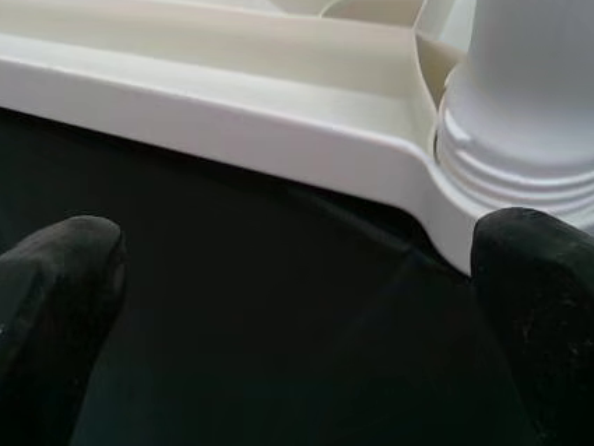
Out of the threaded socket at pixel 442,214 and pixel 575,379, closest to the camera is pixel 575,379.
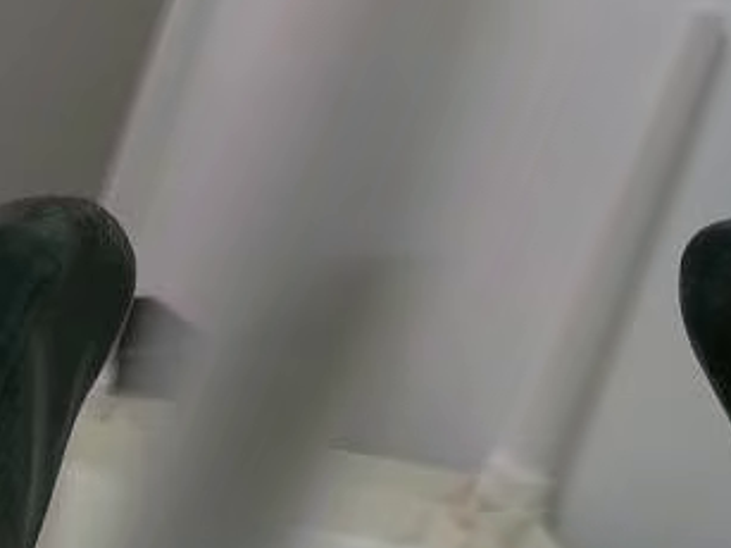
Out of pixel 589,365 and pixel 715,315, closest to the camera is pixel 715,315.
